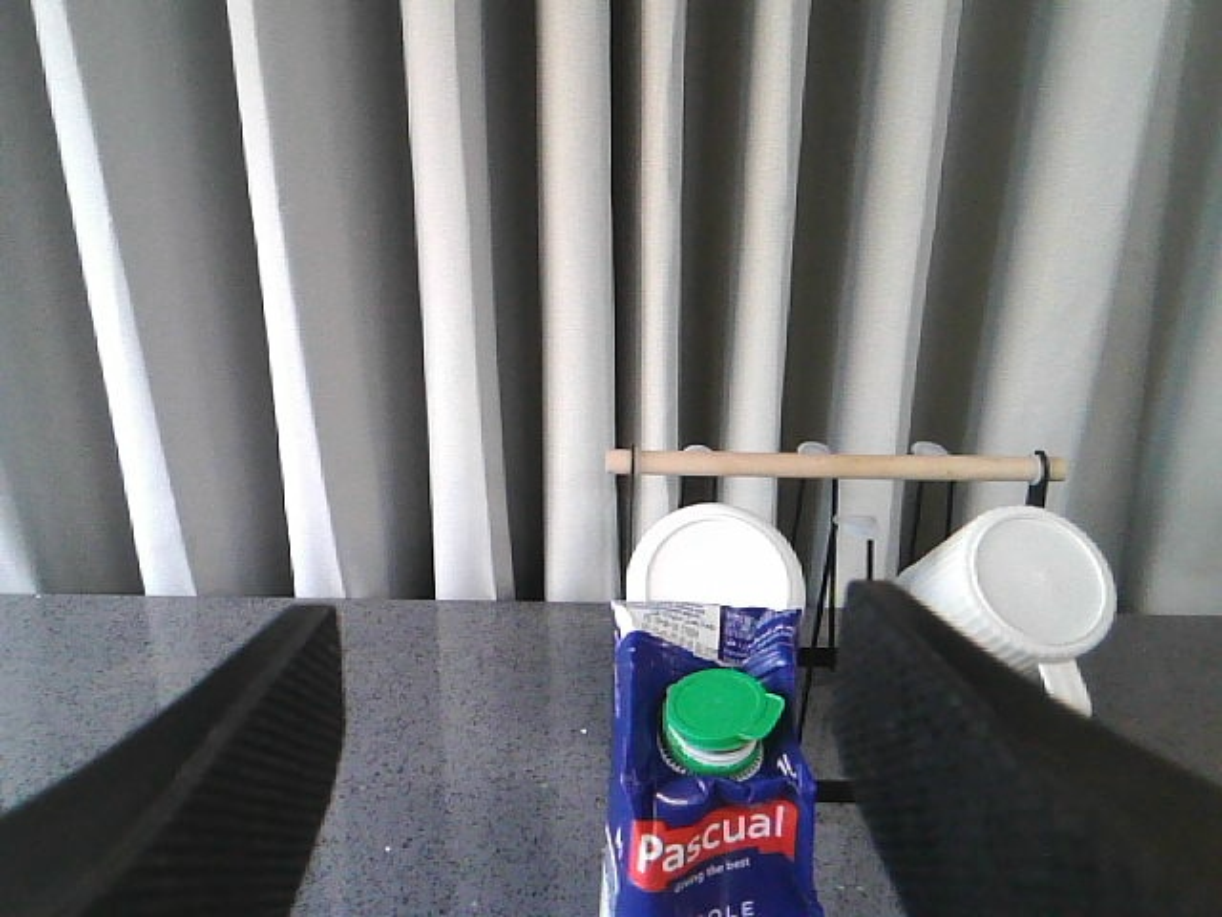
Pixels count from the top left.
A person faces the camera. To push the green cap at (718, 711) toward the cup at (1020, 581), which way should they slide it, their left or right?

Left

With equal real widths, which would appear wider in the image: the green cap at (718, 711) or the cup at (1020, 581)?

The green cap

If the green cap at (718, 711) got shoved toward the cup at (1020, 581), would it move to the right from the camera's view?

Yes

Which of the cup at (1020, 581) or the green cap at (718, 711) would a ball rolled straight from the camera at constant speed take longer to hit, if aimed at each in turn?

The cup

